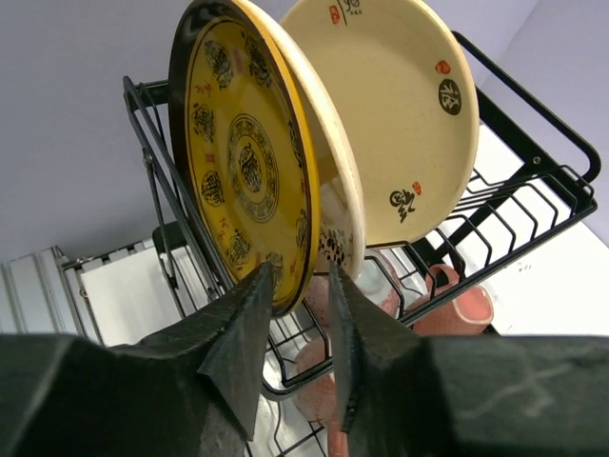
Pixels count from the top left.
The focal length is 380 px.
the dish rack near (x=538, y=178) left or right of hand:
right
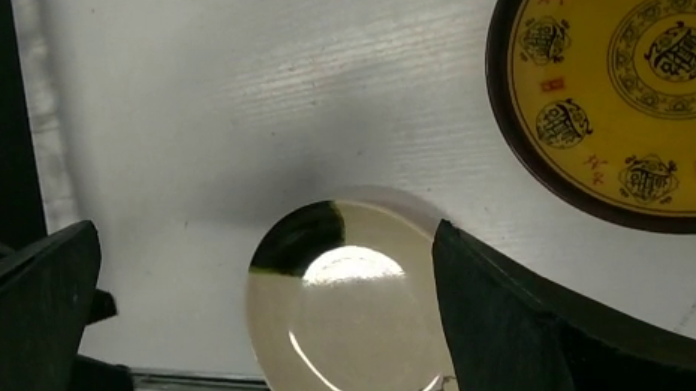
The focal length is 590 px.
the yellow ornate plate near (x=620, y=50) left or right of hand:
right
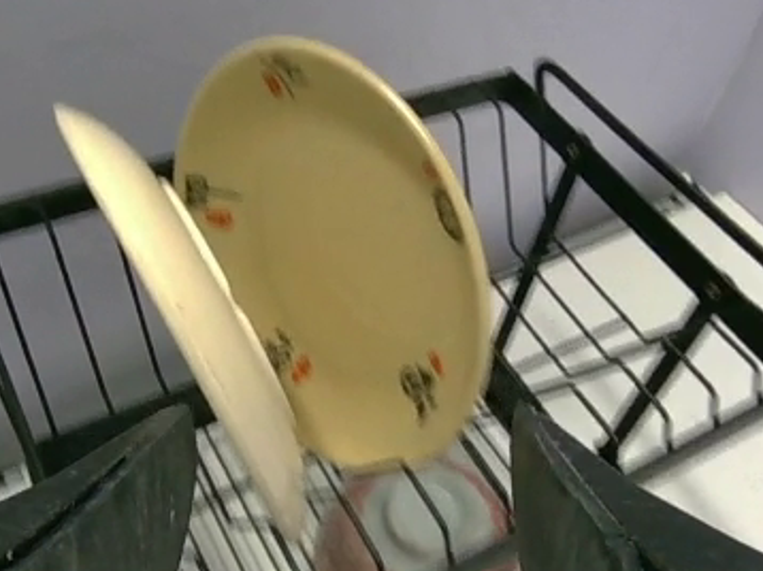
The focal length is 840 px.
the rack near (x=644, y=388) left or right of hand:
right
